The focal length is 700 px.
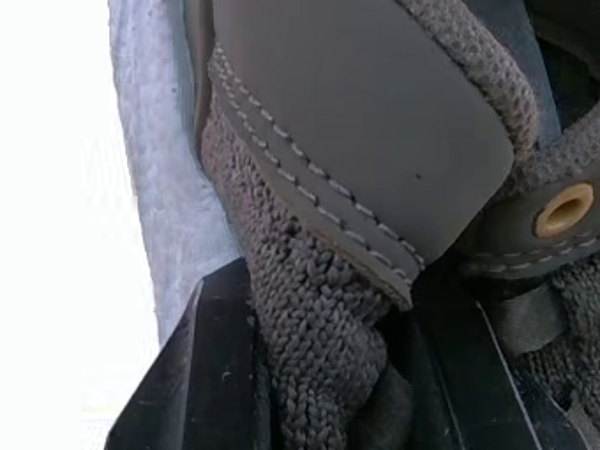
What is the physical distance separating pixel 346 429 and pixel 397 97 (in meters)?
0.033

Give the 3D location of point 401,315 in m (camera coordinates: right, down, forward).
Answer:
(0.011, 0.010, 0.075)

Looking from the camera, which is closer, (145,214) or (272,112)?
(272,112)

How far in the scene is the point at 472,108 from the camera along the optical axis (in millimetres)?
65

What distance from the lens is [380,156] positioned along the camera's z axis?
2.68 inches

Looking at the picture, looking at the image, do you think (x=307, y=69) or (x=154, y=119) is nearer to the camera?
(x=307, y=69)

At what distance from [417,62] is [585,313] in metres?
0.037

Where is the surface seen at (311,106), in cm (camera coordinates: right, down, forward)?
(0.1, -1.2, 7.0)

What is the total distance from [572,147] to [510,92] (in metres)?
0.012

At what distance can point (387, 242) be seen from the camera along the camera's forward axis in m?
0.069

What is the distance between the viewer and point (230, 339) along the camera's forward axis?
6.9 centimetres

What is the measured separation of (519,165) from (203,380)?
0.037 m

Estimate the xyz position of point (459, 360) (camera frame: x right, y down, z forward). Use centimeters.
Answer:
(1.6, 1.3, 7.0)

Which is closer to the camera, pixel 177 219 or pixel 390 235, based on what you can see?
pixel 390 235

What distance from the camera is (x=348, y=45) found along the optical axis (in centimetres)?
6.8

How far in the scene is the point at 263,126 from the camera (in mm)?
73

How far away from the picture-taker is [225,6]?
77 millimetres

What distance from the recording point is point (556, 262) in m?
0.079

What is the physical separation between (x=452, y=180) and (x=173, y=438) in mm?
35

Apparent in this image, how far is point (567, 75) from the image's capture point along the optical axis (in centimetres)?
9.4

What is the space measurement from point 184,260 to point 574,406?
52 mm
